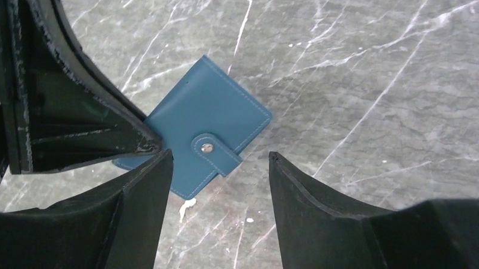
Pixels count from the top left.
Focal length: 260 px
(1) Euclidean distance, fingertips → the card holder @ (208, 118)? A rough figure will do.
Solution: Around 5 centimeters, I'd say.
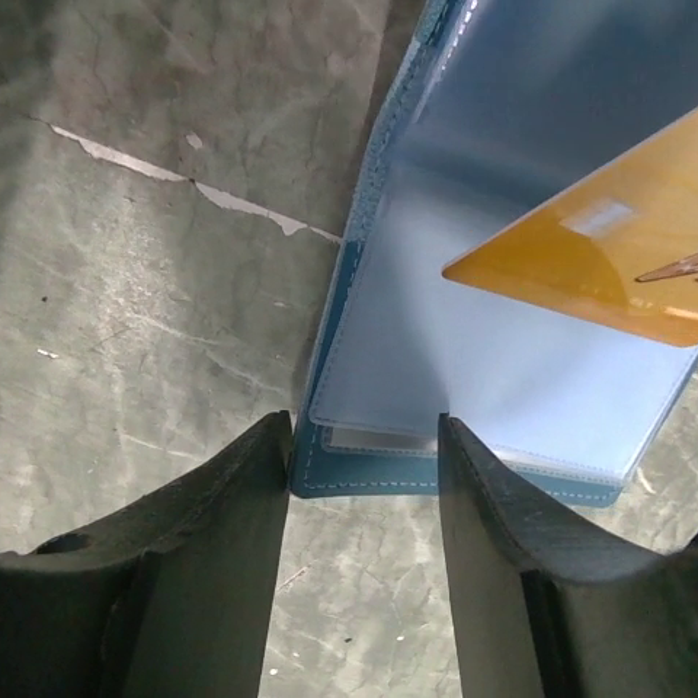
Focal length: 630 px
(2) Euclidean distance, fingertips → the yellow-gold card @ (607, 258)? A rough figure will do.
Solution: Around 7 centimeters, I'd say.
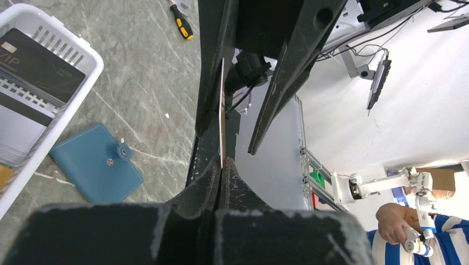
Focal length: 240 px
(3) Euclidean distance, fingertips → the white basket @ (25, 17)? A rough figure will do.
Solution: Around 31 centimeters, I'd say.
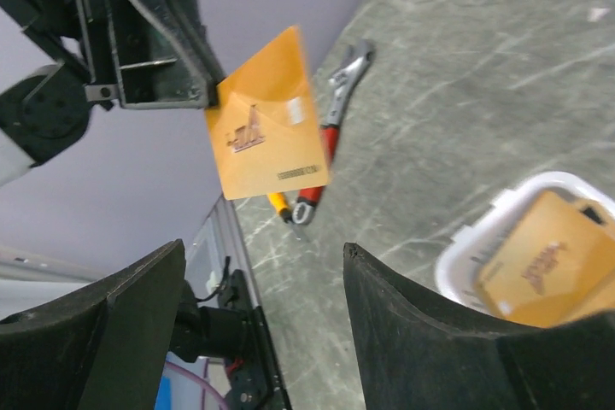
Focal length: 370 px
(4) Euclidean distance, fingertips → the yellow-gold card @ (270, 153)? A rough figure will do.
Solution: Around 4 centimeters, I'd say.
